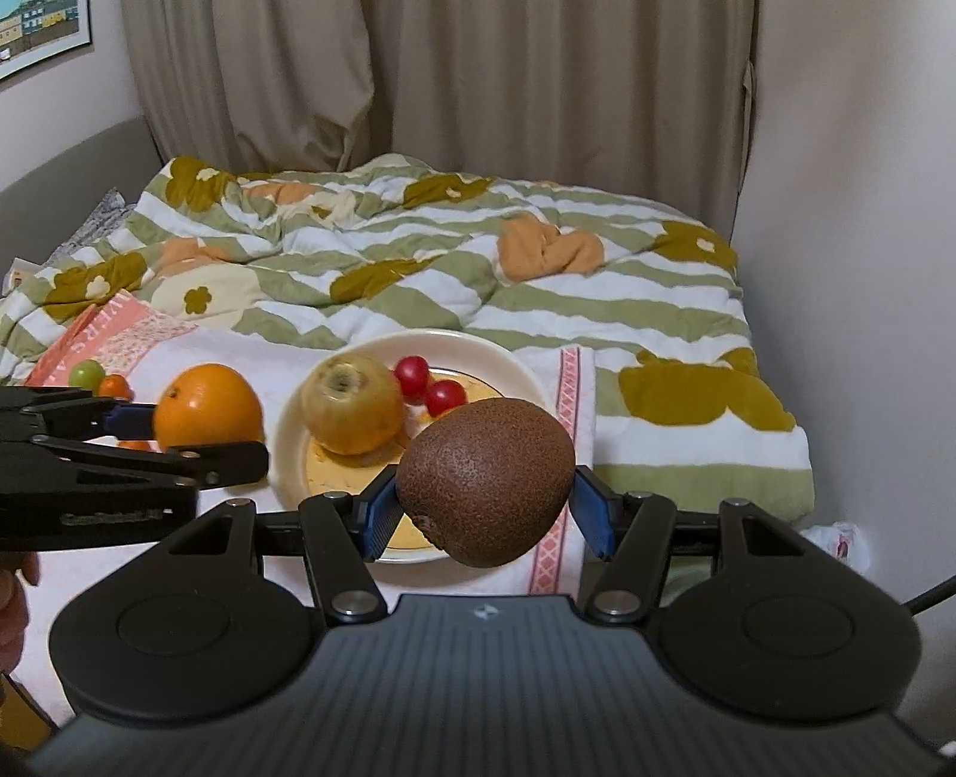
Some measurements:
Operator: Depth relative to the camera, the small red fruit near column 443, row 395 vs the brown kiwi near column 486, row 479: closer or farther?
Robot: Farther
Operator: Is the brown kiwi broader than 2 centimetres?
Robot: Yes
